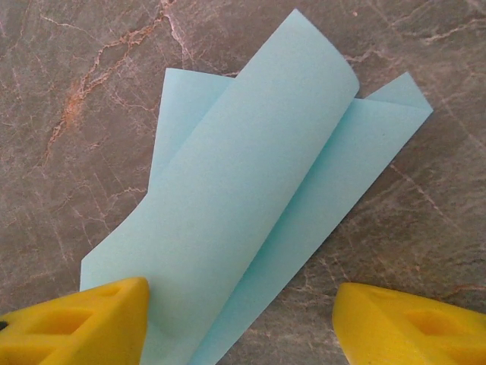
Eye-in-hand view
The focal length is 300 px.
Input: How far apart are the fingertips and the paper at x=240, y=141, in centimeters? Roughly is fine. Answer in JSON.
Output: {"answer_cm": 5}
